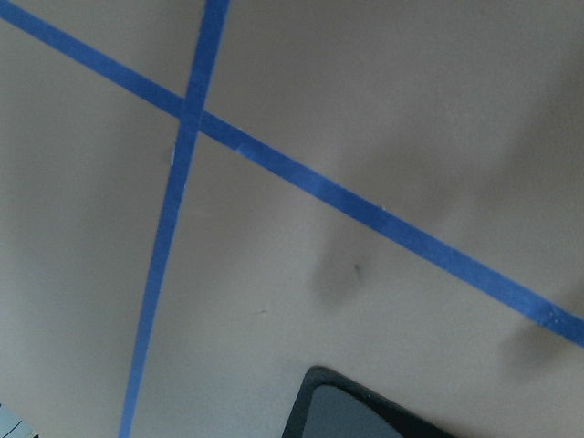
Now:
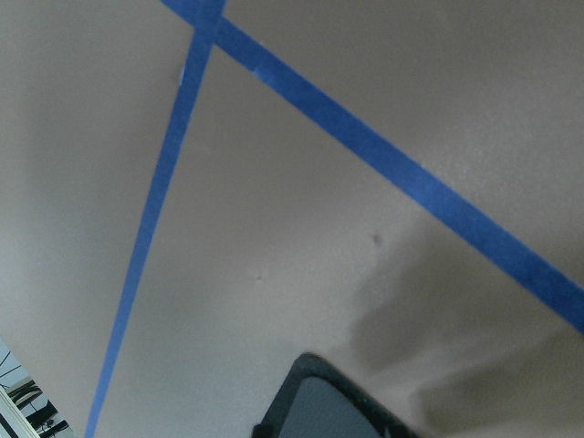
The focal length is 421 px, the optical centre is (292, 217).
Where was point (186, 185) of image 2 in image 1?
[187, 244]
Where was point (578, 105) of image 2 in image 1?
[485, 157]
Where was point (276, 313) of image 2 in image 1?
[283, 338]
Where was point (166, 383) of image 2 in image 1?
[188, 417]
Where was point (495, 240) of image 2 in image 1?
[446, 256]
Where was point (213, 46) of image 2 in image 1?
[199, 133]
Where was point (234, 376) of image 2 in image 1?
[253, 398]
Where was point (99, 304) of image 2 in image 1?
[111, 358]
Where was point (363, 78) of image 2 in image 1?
[327, 149]
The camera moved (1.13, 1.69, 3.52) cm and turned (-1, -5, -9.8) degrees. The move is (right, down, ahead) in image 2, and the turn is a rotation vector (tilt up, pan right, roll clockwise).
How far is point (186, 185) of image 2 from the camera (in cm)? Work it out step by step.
In image 1: (187, 244)
Lens distortion: small
Corrected for the turn = (187, 244) rotated by (1, 5, 9.8) degrees = (223, 221)
Shift in x = 223 - 186 = 37 px
Pixels from centre = 223 - 292 = -69 px
Depth = (focal length * move right - pixels from centre * move ahead) / shift = (421 * 1.13 - (-69) * 3.52) / 37 = (475.73 - (-242.88)) / 37 = 718.61 / 37 = 19.4 cm
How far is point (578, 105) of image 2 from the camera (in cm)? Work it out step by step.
In image 1: (485, 157)
Lens distortion: small
Corrected for the turn = (485, 157) rotated by (1, 5, 9.8) degrees = (540, 185)
Shift in y = 185 - 105 = 80 px
Pixels from centre = 185 - 217 = -32 px
Depth = (focal length * move down - pixels from centre * move ahead) / shift = (421 * 1.69 - (-32) * 3.52) / 80 = (711.49 - (-112.64)) / 80 = 824.13 / 80 = 10.3 cm
